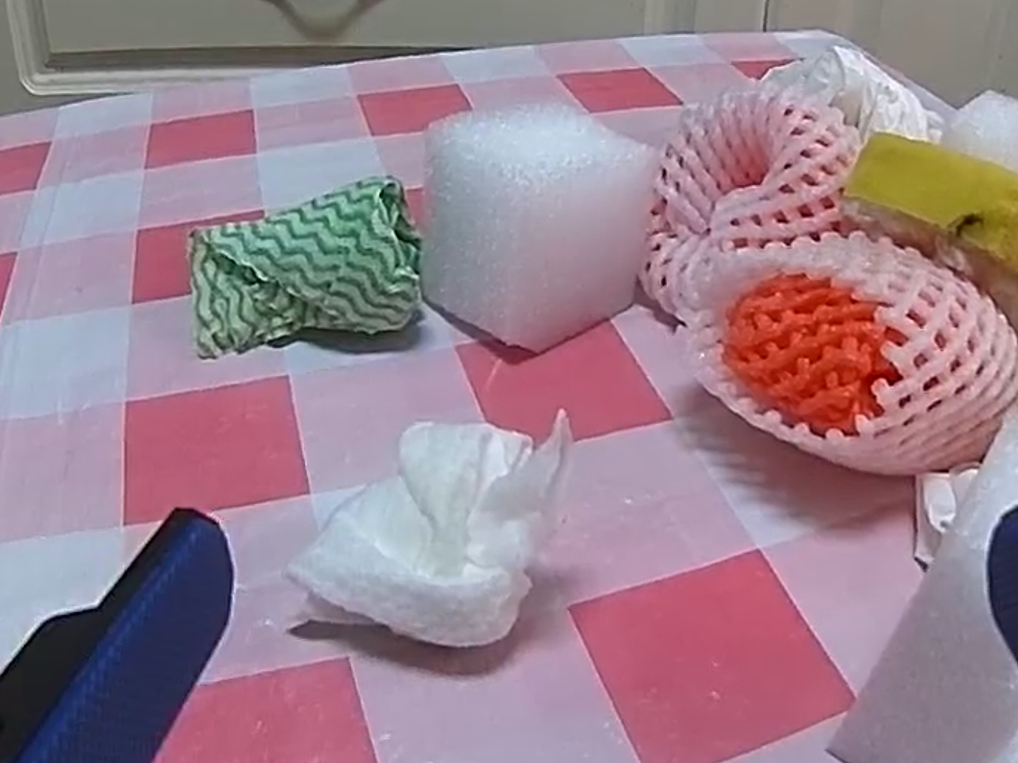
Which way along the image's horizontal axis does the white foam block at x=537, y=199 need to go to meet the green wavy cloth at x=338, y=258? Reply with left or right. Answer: left
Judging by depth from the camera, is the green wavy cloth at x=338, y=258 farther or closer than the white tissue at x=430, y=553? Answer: farther
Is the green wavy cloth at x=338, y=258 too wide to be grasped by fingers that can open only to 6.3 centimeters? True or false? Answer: false
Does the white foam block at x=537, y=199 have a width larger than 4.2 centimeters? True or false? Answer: true
